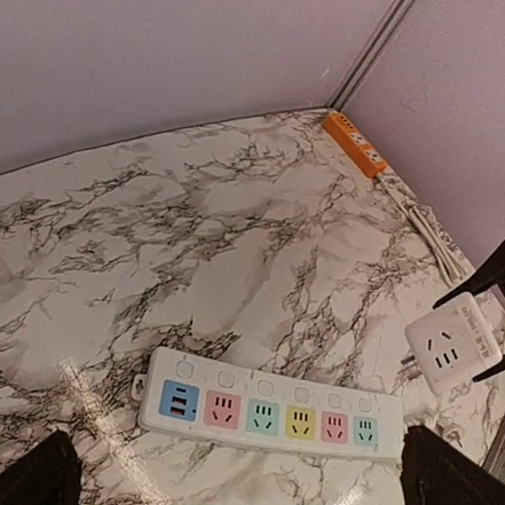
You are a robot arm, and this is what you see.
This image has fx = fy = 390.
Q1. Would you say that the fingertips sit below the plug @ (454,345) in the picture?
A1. Yes.

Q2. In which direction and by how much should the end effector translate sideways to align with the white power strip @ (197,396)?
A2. That's 0.037 metres left.

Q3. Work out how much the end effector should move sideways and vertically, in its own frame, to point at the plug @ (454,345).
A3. You'd move 0.149 metres right and 0.067 metres down.

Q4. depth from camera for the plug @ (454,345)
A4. That's 0.234 metres.

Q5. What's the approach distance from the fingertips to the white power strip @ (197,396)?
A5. Estimated 0.193 metres.

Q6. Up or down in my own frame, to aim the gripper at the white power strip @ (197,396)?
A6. Go down.

